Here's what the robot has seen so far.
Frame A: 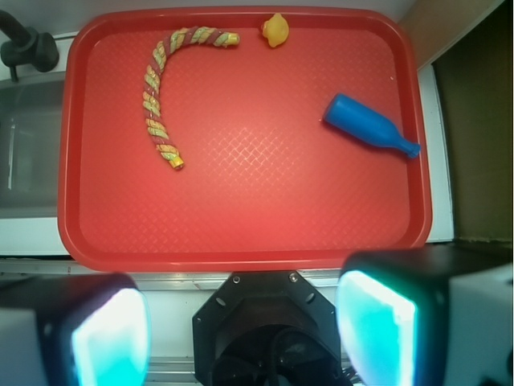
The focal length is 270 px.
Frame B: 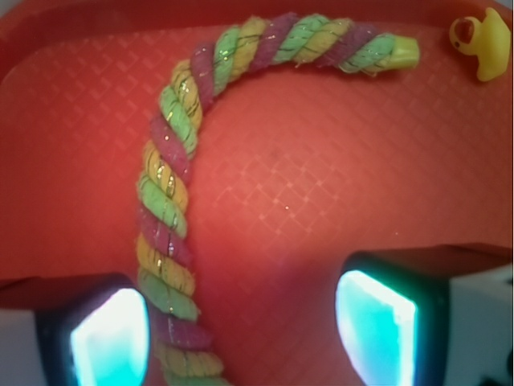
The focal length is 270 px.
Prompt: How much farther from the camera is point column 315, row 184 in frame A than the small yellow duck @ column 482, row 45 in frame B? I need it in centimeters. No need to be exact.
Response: 20cm

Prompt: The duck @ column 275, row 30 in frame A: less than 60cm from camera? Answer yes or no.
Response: yes

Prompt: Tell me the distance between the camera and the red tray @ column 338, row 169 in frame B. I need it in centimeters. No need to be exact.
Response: 11cm

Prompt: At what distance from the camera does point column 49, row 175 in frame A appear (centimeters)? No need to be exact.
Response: 29cm

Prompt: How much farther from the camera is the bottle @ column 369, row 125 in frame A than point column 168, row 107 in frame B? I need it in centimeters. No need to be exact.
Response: 19cm

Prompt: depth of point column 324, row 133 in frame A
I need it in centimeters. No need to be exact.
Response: 30cm

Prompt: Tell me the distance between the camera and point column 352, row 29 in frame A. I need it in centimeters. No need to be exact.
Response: 32cm

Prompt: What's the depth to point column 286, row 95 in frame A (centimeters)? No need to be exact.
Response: 31cm

